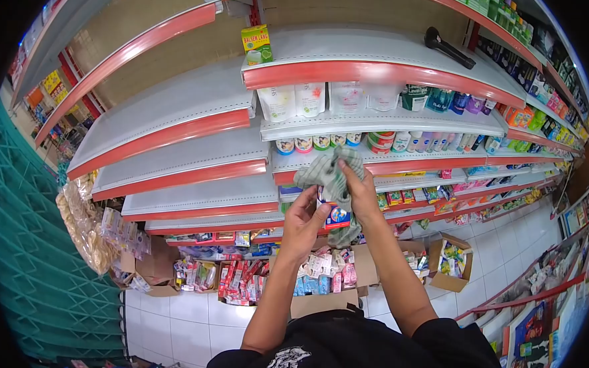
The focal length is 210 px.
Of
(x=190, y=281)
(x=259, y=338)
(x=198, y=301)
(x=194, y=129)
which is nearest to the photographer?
(x=259, y=338)

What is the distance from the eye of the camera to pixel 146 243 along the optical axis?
987 mm

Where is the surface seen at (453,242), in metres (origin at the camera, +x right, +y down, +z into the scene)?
(1.129, 0.392, 1.074)

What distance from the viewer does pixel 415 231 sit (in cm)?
130.9

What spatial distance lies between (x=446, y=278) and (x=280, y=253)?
52.10 inches

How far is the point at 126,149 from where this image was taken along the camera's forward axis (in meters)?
0.429

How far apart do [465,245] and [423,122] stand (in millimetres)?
1297

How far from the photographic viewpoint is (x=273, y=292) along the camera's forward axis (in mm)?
320

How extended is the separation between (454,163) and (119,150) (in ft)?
3.977

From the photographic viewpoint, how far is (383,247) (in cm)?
31.0

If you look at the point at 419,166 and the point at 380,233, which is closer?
the point at 380,233

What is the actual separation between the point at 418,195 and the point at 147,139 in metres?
1.104

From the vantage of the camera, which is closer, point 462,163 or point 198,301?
point 462,163

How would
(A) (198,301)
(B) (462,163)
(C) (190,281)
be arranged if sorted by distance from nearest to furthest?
1. (B) (462,163)
2. (C) (190,281)
3. (A) (198,301)

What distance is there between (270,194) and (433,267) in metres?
1.180

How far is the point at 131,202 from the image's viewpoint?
845 mm

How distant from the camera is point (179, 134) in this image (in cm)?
42.5

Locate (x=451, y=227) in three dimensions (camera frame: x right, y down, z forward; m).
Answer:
(1.313, 0.343, 1.303)

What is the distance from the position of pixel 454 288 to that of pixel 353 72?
1461 mm

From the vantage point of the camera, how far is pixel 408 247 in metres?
1.172

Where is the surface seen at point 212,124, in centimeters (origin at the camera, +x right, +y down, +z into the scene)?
(-18.3, -13.6, 42.1)

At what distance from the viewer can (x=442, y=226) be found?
51.46 inches

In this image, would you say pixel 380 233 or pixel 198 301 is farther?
pixel 198 301
